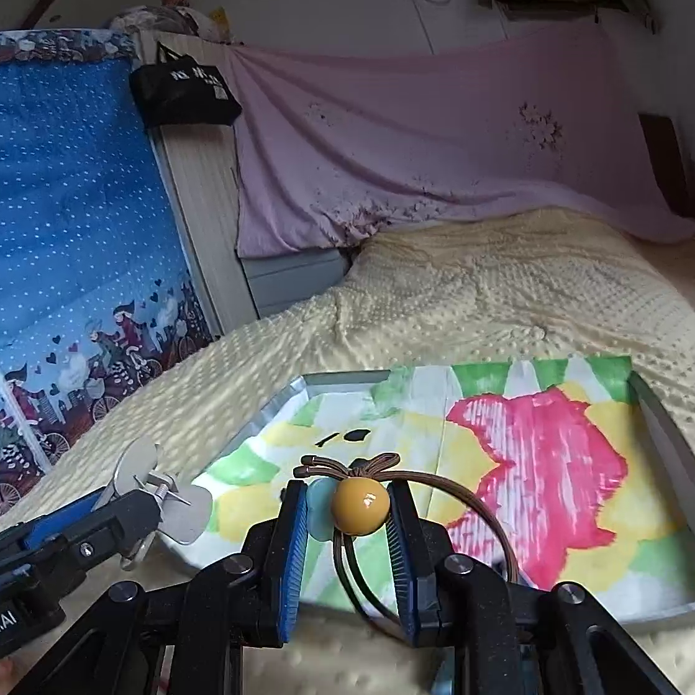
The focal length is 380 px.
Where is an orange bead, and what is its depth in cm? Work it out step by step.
Location: (361, 503)
Opposite edges: (331, 506), (389, 506)
Apparent size = 389 - 331 = 58 px
True size ≈ 1.7 cm
Distance = focal length * true size / apparent size = 380 * 1.7 / 58 = 11.1 cm
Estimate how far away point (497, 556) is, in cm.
19.4
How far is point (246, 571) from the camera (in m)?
0.075
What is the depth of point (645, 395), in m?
0.254
